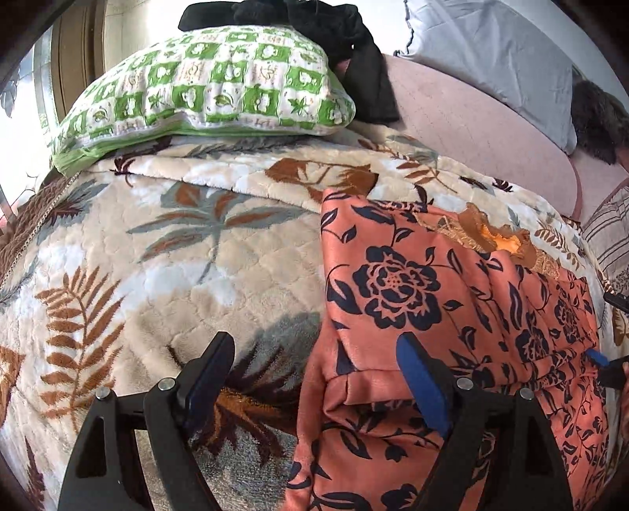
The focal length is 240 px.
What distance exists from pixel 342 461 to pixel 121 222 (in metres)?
0.29

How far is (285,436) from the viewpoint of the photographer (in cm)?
11.2

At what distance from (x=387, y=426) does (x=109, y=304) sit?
0.21 metres

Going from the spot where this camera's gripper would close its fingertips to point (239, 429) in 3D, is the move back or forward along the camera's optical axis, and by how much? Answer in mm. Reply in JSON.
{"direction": "back", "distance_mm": 22}

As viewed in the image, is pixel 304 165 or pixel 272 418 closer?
pixel 272 418

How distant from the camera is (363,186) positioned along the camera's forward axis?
0.26 m

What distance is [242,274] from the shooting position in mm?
177

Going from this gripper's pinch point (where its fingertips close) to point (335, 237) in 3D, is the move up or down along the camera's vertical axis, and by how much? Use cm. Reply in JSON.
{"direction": "up", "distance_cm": 5.9}

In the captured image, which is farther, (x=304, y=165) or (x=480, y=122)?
(x=480, y=122)

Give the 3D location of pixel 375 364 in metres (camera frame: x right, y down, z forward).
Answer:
(0.035, 0.054, 0.126)

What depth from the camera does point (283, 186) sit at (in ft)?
0.75

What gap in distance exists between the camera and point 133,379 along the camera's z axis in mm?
109

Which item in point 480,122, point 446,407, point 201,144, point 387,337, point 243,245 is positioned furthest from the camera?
point 480,122

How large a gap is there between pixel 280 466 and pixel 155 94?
15.29 inches

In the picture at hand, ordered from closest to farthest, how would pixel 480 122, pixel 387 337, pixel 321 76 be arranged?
pixel 387 337 < pixel 321 76 < pixel 480 122

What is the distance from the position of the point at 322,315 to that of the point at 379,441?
3.68 inches

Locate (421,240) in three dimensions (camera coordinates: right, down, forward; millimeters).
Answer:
(97, -26, 199)

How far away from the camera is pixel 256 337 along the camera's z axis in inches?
5.83

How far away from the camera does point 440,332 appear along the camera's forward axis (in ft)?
0.46

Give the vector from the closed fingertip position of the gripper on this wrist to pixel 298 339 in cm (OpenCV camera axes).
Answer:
(-1.0, 1.1, 2.2)

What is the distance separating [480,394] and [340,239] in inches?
5.59

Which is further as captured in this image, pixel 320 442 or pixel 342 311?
pixel 342 311

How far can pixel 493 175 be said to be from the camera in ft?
1.21

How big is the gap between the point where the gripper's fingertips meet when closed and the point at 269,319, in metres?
0.04

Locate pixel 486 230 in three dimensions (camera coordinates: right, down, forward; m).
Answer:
(0.222, -0.050, 0.247)

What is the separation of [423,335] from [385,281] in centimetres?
4.6

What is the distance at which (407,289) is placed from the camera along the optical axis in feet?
0.52
